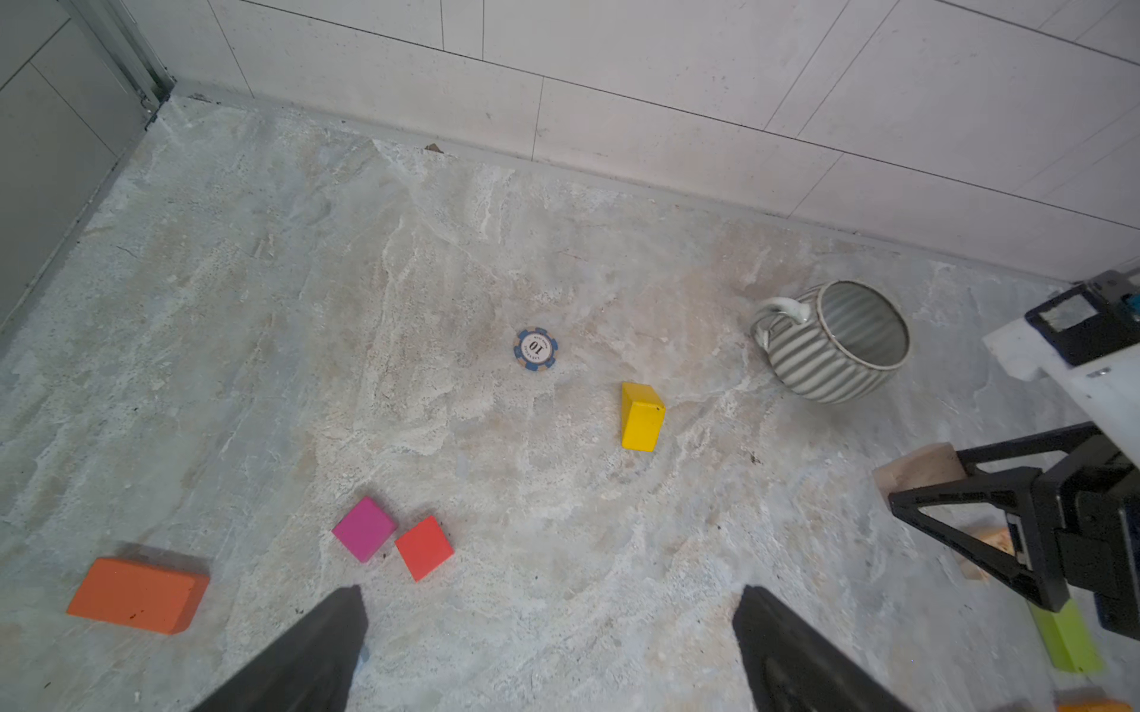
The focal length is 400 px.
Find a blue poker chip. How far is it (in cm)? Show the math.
Position in the image: (536, 347)
Edges: (530, 369), (539, 327)
Apparent span = sqrt((539 - 530)^2 + (369 - 327)^2) = 43 px
Physical span: about 3.9 cm
Distance from the camera = focal length * physical span / apparent span = 400 * 3.9 / 43 = 36.3 cm
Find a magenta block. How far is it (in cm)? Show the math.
Position in the image: (366, 527)
Edges: (348, 513), (380, 545)
Apparent span = sqrt((380 - 348)^2 + (545 - 513)^2) = 45 px
Physical span: about 3.0 cm
Distance from the camera = focal length * physical span / apparent span = 400 * 3.0 / 45 = 26.7 cm
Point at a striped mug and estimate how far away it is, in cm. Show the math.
Position in the image: (849, 364)
Edges: (817, 286), (849, 400)
Apparent span = sqrt((849 - 817)^2 + (400 - 286)^2) = 118 px
Physical span: about 9.6 cm
Distance from the camera = focal length * physical span / apparent span = 400 * 9.6 / 118 = 32.5 cm
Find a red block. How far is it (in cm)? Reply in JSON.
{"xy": [132, 594], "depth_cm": 24.2}
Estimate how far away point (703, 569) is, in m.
0.32
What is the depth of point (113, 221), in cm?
34.0
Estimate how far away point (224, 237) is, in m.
0.35
